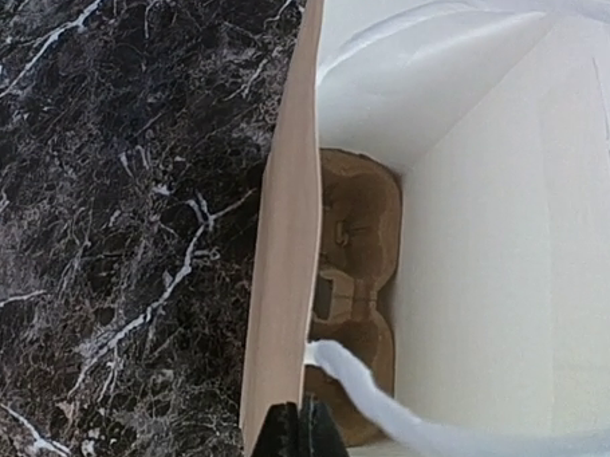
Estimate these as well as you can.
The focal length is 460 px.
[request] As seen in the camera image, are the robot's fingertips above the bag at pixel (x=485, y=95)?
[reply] No.
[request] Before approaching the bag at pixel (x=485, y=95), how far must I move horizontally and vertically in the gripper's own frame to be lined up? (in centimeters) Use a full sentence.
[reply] The sideways and vertical offset from the gripper's axis to the bag at pixel (x=485, y=95) is 10.4 centimeters to the right and 3.3 centimeters up.
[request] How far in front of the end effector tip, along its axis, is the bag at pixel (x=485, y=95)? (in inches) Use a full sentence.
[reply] Ignoring sideways offset, the bag at pixel (x=485, y=95) is ahead of the fingertips along the approach axis by 6.7 inches.
